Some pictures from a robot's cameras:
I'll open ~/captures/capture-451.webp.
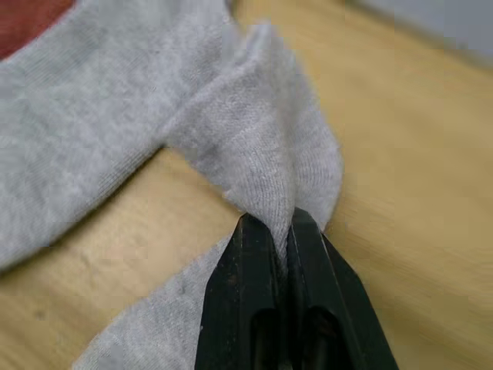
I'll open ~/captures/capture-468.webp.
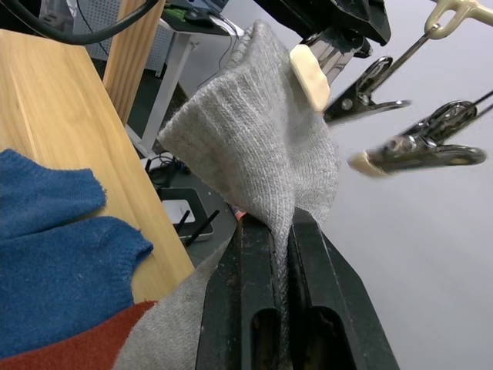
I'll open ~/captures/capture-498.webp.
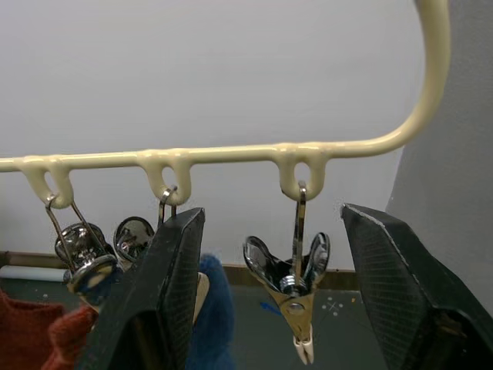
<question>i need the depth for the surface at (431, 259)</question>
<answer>approximately 6.8 cm</answer>
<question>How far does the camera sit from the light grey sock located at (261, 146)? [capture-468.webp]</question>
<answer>approximately 7.7 cm</answer>
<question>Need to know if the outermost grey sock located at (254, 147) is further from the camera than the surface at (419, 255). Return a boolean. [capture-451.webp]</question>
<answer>false</answer>
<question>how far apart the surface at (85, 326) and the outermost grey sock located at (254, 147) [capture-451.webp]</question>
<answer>approximately 8.3 cm</answer>
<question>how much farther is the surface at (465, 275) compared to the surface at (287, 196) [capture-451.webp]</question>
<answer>approximately 3.4 cm</answer>
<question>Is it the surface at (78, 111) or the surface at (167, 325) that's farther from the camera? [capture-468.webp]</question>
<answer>the surface at (78, 111)</answer>
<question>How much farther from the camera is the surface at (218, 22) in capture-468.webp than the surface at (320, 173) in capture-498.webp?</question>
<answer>87.9 cm</answer>
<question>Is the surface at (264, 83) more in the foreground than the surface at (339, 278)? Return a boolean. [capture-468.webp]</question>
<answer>false</answer>
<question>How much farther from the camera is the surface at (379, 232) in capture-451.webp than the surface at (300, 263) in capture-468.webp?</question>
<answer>4.9 cm</answer>
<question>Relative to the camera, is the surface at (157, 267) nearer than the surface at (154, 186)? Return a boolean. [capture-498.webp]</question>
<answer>true</answer>
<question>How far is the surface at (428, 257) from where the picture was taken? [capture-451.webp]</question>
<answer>approximately 11.4 cm</answer>
